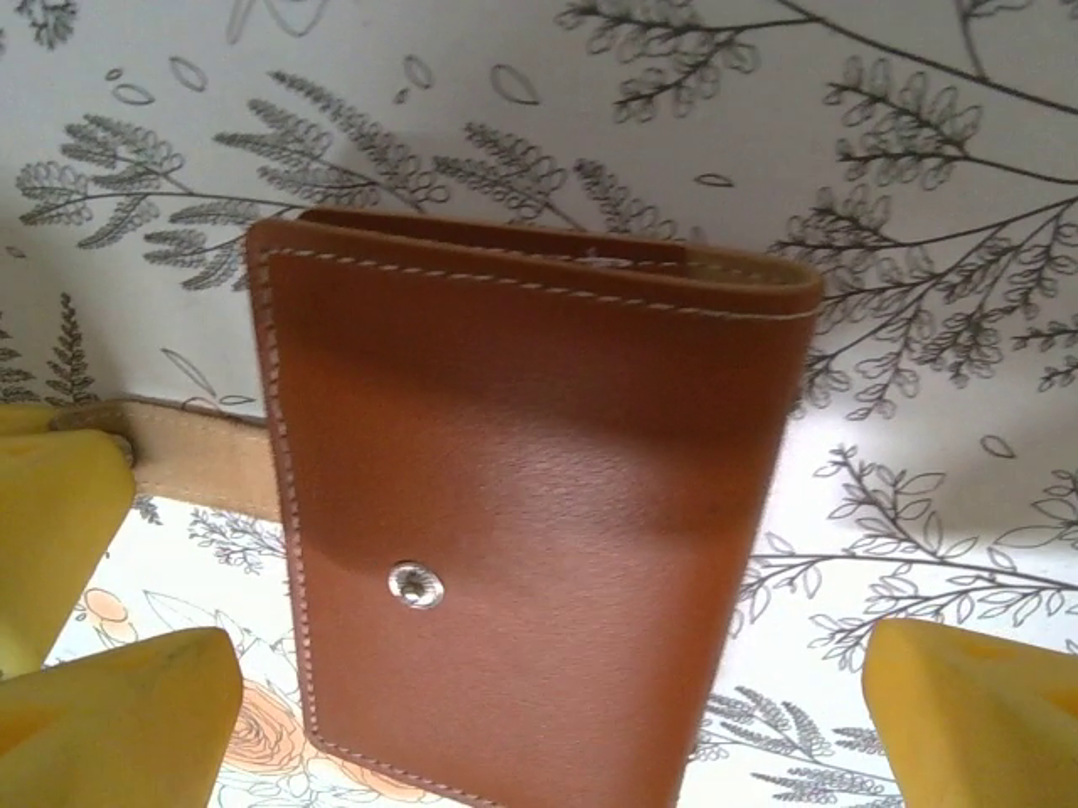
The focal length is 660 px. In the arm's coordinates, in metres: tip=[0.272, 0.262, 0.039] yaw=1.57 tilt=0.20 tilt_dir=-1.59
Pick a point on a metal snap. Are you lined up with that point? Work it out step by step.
Metal snap: at (416, 588)
Going straight down, the gripper lands at: (560, 619)
Offset right in the image: about -0.023 m
Offset up in the image: about 0.003 m
Image right, in the arm's axes = (cos(yaw), sin(yaw)) = (cos(1.57), sin(1.57)) = (0.001, 1.000)
Image up, in the arm's axes = (-sin(yaw), cos(yaw)) = (-1.000, 0.001)
Move = offset right * image right + offset up * image up = -0.023 * (0.001, 1.000) + 0.003 * (-1.000, 0.001) = (-0.003, -0.023) m
Goal = tip + move = (0.272, 0.262) + (-0.003, -0.023) = (0.269, 0.239) m
Length of the move = sqrt((-0.003)^2 + (-0.023)^2) = 0.023 m
Lined up (within 0.02 m)? 0.023 >= 0.02, so no
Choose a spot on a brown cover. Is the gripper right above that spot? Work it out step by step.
Brown cover: at (533, 413)
Going straight down, the gripper lands at: (560, 619)
Offset right in the image: about -0.004 m
Offset up in the image: about 0.035 m
Image right, in the arm's axes = (cos(yaw), sin(yaw)) = (cos(1.57), sin(1.57)) = (0.001, 1.000)
Image up, in the arm's axes = (-sin(yaw), cos(yaw)) = (-1.000, 0.001)
Move = offset right * image right + offset up * image up = -0.004 * (0.001, 1.000) + 0.035 * (-1.000, 0.001) = (-0.035, -0.004) m
Goal = tip + move = (0.272, 0.262) + (-0.035, -0.004) = (0.237, 0.258) m
Length of the move = sqrt((-0.035)^2 + (-0.004)^2) = 0.035 m
Lined up (within 0.02 m)? 0.035 >= 0.02, so no
